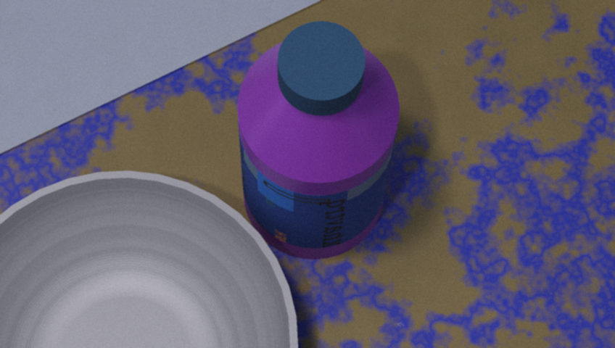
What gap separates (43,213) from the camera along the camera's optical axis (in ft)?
1.886

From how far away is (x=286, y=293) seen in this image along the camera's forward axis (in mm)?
555

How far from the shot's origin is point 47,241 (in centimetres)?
58.2

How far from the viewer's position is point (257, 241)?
22.15 inches

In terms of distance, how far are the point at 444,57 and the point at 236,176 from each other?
0.353 ft

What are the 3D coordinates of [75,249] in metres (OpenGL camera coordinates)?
(-0.095, -0.031, -0.588)

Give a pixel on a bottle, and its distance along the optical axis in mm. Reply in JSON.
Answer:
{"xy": [316, 141], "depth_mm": 507}

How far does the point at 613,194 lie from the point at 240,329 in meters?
0.171

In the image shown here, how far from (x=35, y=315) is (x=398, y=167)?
0.165 meters

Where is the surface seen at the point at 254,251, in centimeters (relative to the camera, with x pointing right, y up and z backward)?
(-2.1, -3.0, -56.6)

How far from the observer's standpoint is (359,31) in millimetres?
640

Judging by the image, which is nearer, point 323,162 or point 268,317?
point 323,162

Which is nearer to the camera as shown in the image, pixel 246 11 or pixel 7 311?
pixel 7 311

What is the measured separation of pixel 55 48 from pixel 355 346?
40.41 inches

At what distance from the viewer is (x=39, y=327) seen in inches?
23.00

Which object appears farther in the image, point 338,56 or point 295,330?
point 295,330

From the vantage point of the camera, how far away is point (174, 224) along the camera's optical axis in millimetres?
585

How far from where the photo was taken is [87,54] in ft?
5.082
